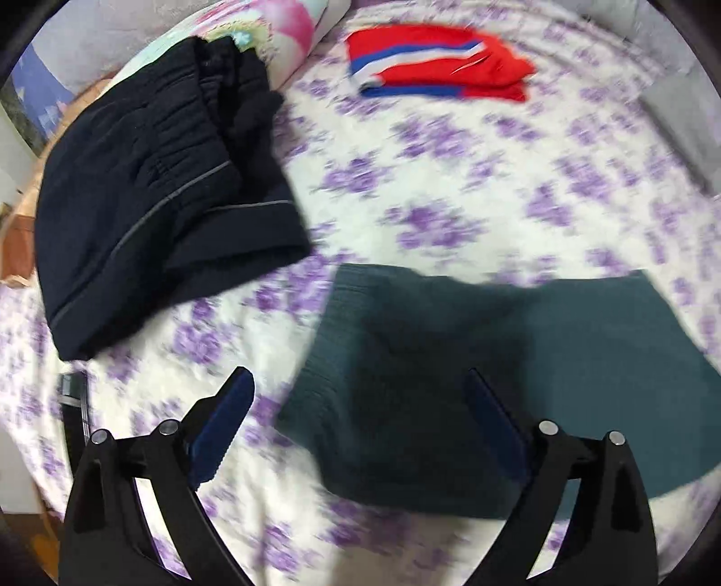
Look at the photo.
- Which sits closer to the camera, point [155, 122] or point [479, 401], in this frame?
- point [479, 401]
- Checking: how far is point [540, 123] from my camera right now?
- 8.5 inches
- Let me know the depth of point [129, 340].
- 6.7 inches
